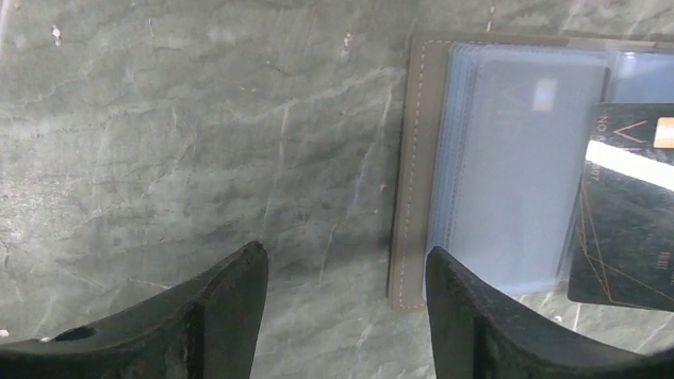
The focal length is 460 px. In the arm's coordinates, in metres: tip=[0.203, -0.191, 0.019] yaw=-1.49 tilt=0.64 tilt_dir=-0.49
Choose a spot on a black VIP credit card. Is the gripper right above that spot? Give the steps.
Black VIP credit card: pixel (671, 158)
Where the gripper would land: (331, 235)
Error right in the picture: about 0.115 m
Error up in the picture: about 0.026 m
Picture right, in the arm's axes = (cos(yaw), sin(yaw)) = (cos(-1.49), sin(-1.49)) = (0.081, -0.997)
Picture up, in the arm's axes = (-sin(yaw), cos(yaw)) = (0.997, 0.081)
Move = error right * picture right + error up * picture up = 0.115 * (0.081, -0.997) + 0.026 * (0.997, 0.081) = (0.035, -0.113) m
Goal = tip + move = (0.203, -0.191) + (0.035, -0.113) = (0.238, -0.304) m
Distance to move = sqrt(0.035^2 + (-0.113)^2) = 0.118 m
Lined up (within 0.02 m)? 0.118 >= 0.02, so no
